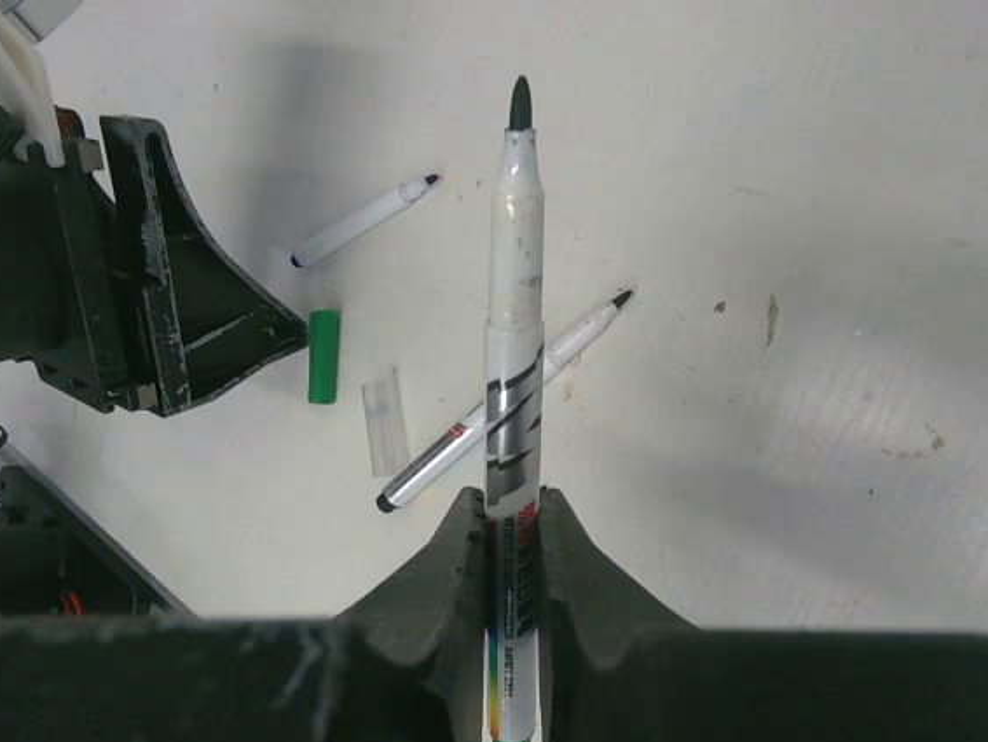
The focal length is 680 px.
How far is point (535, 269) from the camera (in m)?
0.104
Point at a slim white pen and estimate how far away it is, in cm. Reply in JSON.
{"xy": [400, 199], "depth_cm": 28.0}
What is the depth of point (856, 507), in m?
0.192
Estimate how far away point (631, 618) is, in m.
0.079
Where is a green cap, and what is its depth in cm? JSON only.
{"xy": [327, 318], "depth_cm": 30.1}
